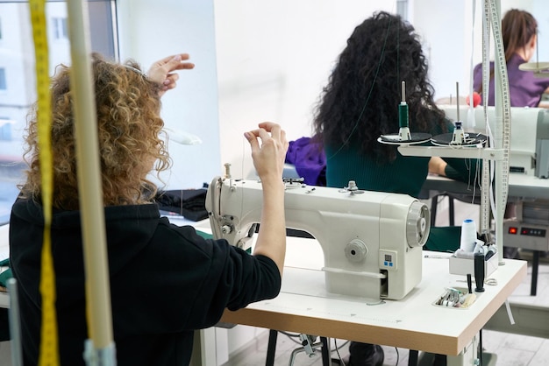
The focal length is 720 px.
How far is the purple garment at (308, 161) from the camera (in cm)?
298.4
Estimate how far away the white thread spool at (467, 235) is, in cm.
177.4
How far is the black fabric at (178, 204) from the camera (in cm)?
261.5
